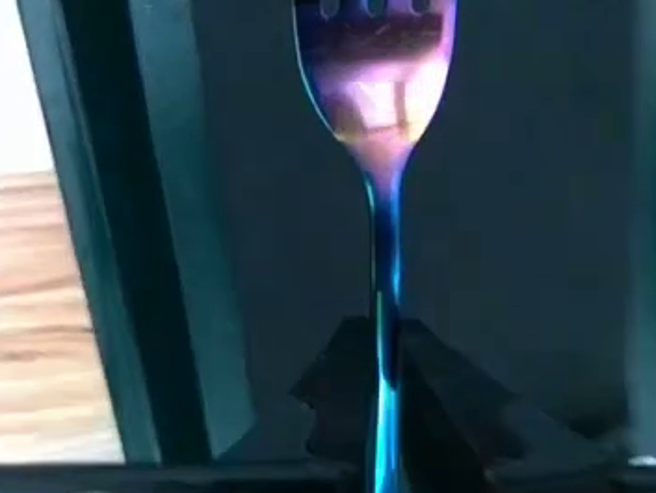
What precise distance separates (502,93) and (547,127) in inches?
0.69

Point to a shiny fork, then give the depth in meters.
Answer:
(381, 73), 0.100 meters

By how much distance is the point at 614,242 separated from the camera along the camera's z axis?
19.1 centimetres

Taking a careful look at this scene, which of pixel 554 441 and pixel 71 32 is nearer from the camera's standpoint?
pixel 554 441

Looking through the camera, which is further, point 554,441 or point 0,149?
point 0,149

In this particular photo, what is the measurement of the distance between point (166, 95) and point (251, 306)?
0.063m

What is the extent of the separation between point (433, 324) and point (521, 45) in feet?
0.280

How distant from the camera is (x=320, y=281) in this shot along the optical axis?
17.8 centimetres

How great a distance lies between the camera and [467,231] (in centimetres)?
18.0

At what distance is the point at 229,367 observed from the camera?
0.181 metres

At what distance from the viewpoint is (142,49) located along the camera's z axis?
0.502 feet

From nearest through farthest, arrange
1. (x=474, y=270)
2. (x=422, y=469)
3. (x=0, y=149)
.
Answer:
1. (x=422, y=469)
2. (x=0, y=149)
3. (x=474, y=270)

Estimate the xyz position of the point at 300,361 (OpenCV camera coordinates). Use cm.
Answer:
(-0.9, 3.5, 18.4)

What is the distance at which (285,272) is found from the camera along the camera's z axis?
0.575 ft

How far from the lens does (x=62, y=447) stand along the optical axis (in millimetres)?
185

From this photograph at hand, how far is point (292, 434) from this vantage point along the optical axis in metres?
0.065

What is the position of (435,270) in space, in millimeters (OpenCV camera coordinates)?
(32, 7, 182)

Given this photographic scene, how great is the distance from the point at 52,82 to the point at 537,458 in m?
0.128
